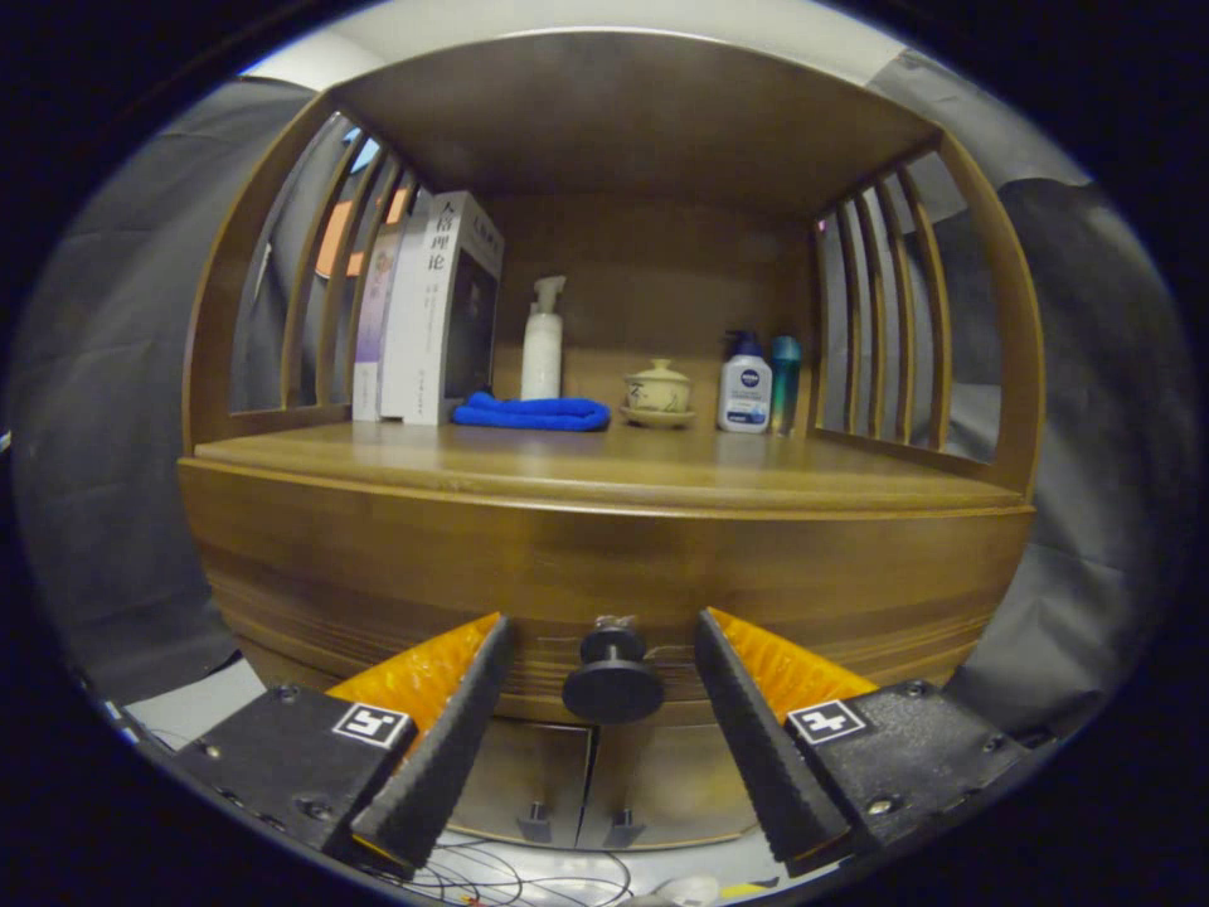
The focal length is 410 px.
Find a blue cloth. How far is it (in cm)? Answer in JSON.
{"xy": [569, 413], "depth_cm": 35.8}
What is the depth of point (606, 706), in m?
0.115
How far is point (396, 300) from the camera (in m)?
0.316
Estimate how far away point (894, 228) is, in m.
0.252
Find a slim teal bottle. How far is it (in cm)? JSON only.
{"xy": [787, 350], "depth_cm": 44.5}
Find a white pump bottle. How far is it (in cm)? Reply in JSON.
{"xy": [540, 344], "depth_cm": 43.4}
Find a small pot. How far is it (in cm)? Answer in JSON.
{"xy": [659, 388], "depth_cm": 40.8}
